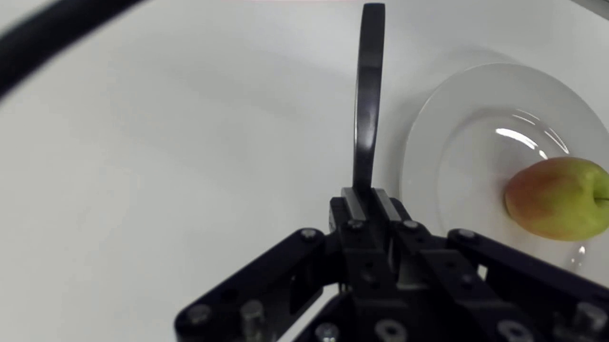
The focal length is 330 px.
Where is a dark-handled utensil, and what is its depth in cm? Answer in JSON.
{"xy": [368, 94], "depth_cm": 14.9}
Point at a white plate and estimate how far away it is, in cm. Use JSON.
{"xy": [423, 157], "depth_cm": 26.7}
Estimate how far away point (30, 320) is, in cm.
20.0
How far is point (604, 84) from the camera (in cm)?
37.3
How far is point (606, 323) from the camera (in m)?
0.081
